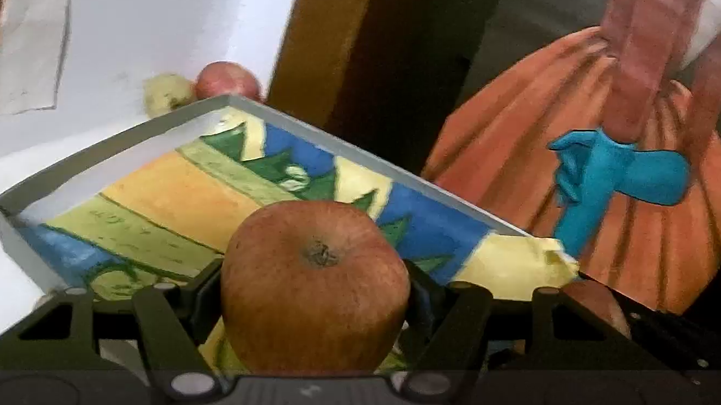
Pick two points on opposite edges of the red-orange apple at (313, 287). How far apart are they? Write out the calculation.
Real size ≈ 5.4 cm
Edge pixels: (221, 287), (409, 287)
Size in pixels = 409 − 221 = 188 px
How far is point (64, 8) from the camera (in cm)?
24.7
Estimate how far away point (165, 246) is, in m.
0.233
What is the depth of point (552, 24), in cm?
46.4
